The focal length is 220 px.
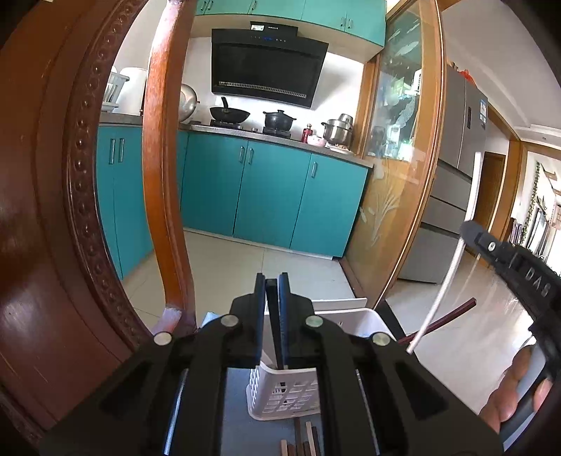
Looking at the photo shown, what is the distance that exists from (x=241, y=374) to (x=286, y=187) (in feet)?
4.133

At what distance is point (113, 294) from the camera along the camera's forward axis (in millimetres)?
129

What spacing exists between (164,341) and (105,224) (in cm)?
86.1

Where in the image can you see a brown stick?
[442, 323]

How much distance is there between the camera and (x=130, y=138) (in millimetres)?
701

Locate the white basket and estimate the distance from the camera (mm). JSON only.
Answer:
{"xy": [281, 400], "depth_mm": 169}

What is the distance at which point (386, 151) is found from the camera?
1.190m

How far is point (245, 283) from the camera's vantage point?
1.171 meters

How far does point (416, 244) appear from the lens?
1.350m

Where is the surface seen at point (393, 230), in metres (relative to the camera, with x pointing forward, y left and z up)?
(0.995, -0.633, -0.020)

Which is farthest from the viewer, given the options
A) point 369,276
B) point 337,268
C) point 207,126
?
point 337,268

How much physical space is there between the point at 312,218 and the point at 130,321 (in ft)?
4.642

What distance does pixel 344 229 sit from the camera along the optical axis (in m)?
1.513

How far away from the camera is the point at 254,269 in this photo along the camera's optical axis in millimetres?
1323

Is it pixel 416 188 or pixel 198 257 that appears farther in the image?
pixel 198 257

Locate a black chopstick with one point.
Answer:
[277,337]

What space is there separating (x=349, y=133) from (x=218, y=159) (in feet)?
3.539

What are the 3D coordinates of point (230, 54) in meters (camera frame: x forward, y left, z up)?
(1.289, 0.326, 1.362)

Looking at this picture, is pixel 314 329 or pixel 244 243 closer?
pixel 314 329

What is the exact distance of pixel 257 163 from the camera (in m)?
1.364
